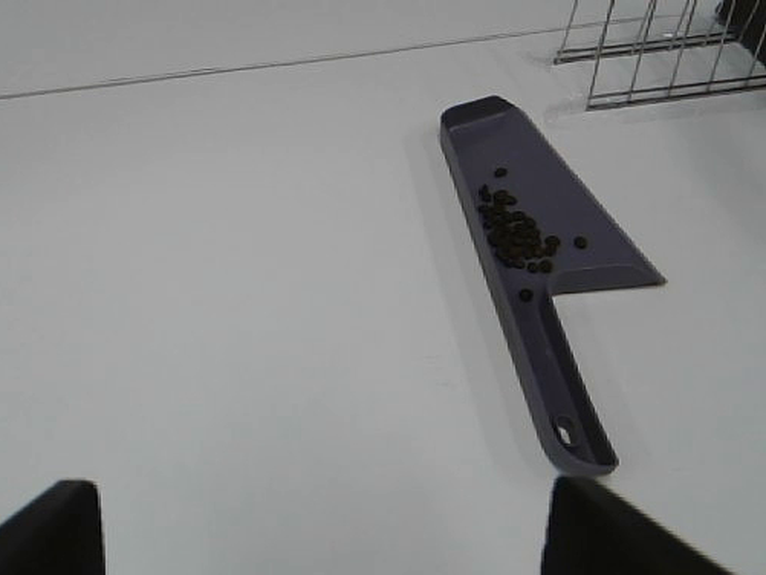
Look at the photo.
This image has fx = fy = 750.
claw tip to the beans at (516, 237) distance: 44.5 centimetres
